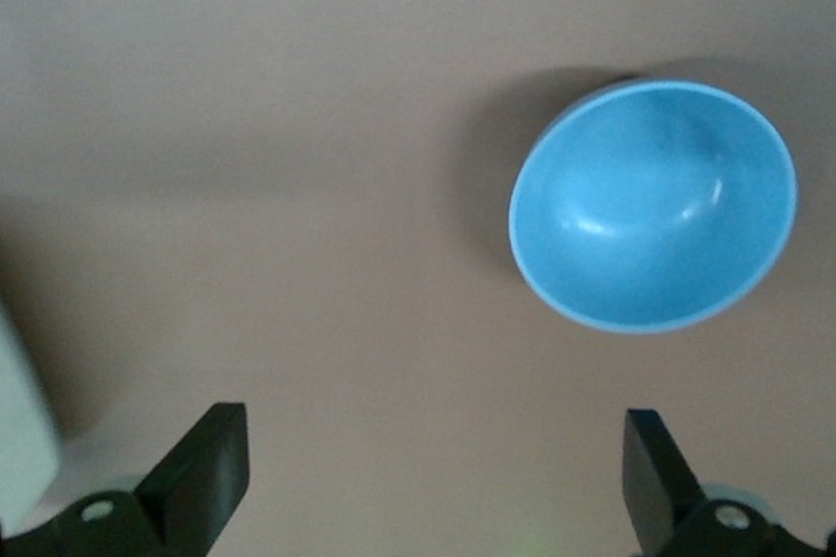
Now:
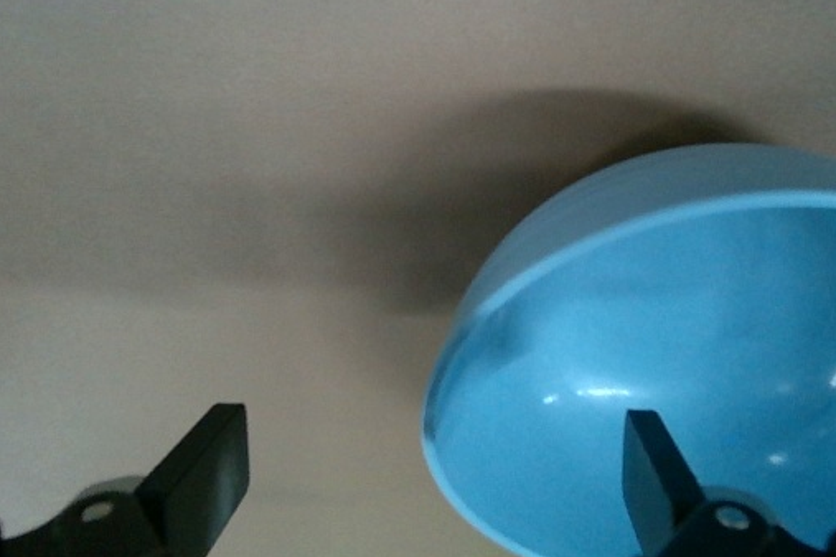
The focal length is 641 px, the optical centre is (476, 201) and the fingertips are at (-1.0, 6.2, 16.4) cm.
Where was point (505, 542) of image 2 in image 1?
[554, 303]
